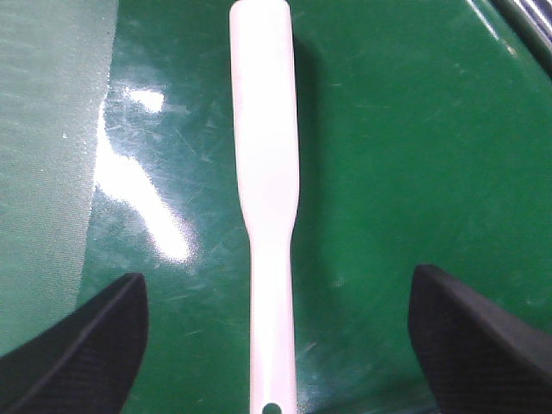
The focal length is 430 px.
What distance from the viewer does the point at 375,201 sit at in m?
0.315

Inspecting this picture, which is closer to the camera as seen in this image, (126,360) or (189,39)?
(126,360)

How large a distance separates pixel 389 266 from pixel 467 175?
0.088 metres

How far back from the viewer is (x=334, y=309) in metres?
0.307

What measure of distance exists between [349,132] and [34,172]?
236 millimetres

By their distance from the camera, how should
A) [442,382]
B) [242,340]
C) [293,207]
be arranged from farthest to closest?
[242,340]
[293,207]
[442,382]

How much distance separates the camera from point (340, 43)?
12.85 inches

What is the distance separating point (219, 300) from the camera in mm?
309

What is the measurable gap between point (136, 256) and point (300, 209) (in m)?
0.124

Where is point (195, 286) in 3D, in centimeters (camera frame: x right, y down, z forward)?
(-6.0, 6.8, 31.0)

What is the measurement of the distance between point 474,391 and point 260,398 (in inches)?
6.18

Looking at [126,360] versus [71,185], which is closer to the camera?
[126,360]

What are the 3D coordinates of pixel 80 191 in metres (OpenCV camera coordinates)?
(-0.146, -0.002, 0.317)

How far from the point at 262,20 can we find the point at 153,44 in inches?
4.07

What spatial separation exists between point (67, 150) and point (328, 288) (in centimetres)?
21.8

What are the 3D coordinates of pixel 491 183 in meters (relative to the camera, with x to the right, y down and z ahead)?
(0.156, -0.008, 0.315)

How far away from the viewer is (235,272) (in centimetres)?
31.0

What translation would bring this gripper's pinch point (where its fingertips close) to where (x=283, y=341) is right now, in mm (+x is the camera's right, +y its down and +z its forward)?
(3, 50, 112)

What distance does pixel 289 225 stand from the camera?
25.9 centimetres

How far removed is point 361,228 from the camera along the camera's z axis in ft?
1.025

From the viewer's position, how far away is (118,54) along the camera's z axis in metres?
0.326

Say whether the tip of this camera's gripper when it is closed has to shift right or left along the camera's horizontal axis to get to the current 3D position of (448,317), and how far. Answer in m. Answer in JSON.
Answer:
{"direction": "right", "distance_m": 0.038}

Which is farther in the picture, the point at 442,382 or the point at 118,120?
the point at 118,120

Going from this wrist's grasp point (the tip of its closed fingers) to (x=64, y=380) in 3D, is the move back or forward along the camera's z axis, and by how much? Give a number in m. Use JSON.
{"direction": "back", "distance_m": 0.045}

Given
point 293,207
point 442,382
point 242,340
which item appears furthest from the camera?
point 242,340

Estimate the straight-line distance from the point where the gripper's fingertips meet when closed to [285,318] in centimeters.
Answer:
12.4

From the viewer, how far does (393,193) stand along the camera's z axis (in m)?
0.315
